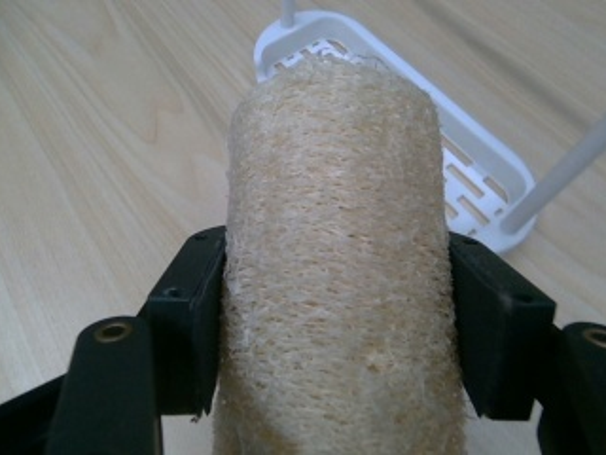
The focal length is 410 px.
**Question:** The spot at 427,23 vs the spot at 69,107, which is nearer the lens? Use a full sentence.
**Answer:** In this photo, of the spot at 427,23 and the spot at 69,107, the one closer to the camera is the spot at 69,107.

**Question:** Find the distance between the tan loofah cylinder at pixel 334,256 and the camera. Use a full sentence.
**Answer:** The depth at the tan loofah cylinder at pixel 334,256 is 2.5 in.

